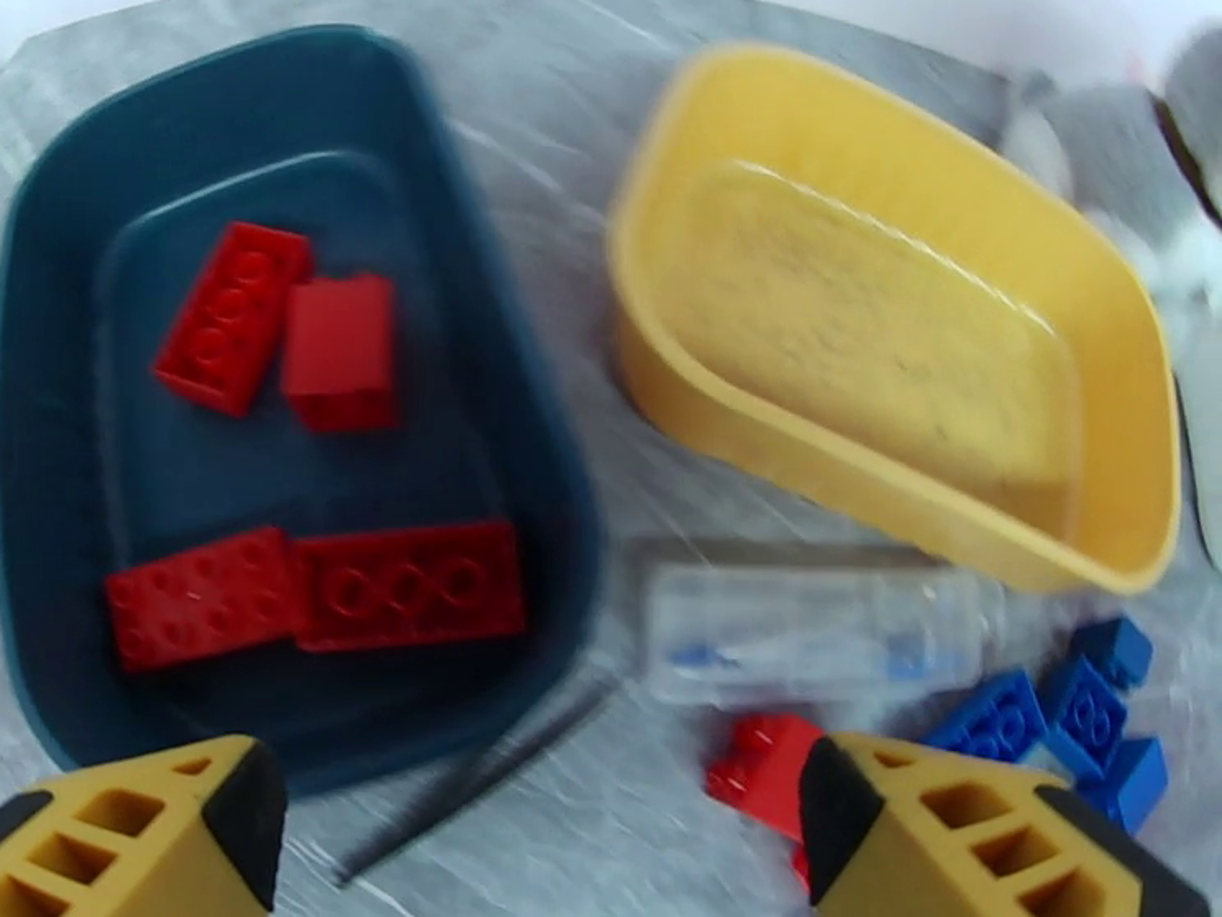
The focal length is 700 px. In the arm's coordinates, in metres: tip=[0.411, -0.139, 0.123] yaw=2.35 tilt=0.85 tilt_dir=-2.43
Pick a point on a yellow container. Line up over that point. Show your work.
Yellow container: pixel (868, 316)
Spot straight below the gripper: (523, 734)
Error right in the picture ≈ 0.137 m
Error up in the picture ≈ 0.151 m
Picture right, in the arm's axes = (cos(yaw), sin(yaw)) = (cos(2.35), sin(2.35)) = (-0.703, 0.711)
Picture up, in the arm's axes = (-sin(yaw), cos(yaw)) = (-0.711, -0.703)
Move = error right · picture right + error up · picture up = 0.137 · (-0.703, 0.711) + 0.151 · (-0.711, -0.703) = (-0.204, -0.009) m
New position = tip + move = (0.411, -0.139) + (-0.204, -0.009) = (0.207, -0.148) m
Distance to move = √((-0.204)² + (-0.009)²) = 0.204 m
Lined up before the move (within 0.02 m)? 0.204 ≥ 0.02, so no
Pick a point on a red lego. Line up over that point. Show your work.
Red lego: pixel (215, 354)
Spot straight below the gripper: (523, 734)
Error right in the picture ≈ -0.106 m
Error up in the picture ≈ 0.115 m
Picture right, in the arm's axes = (cos(yaw), sin(yaw)) = (cos(2.35), sin(2.35)) = (-0.703, 0.711)
Picture up, in the arm's axes = (-sin(yaw), cos(yaw)) = (-0.711, -0.703)
Move = error right · picture right + error up · picture up = -0.106 · (-0.703, 0.711) + 0.115 · (-0.711, -0.703) = (-0.007, -0.156) m
New position = tip + move = (0.411, -0.139) + (-0.007, -0.156) = (0.404, -0.295) m
Distance to move = √((-0.007)² + (-0.156)²) = 0.156 m
Lined up before the move (within 0.02 m)? 0.156 ≥ 0.02, so no
